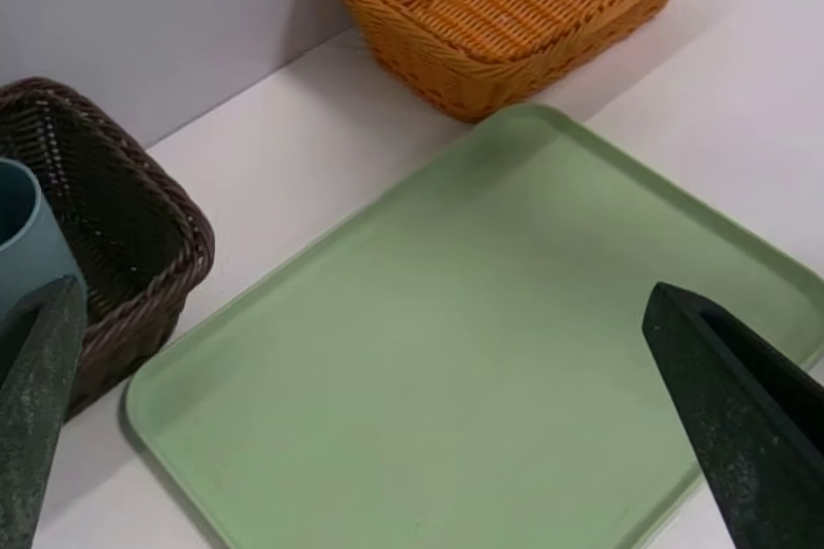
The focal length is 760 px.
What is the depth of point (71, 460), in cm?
45.2
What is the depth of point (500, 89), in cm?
52.1
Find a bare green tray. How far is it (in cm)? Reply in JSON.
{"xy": [407, 422], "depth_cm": 44.3}
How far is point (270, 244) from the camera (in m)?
0.527
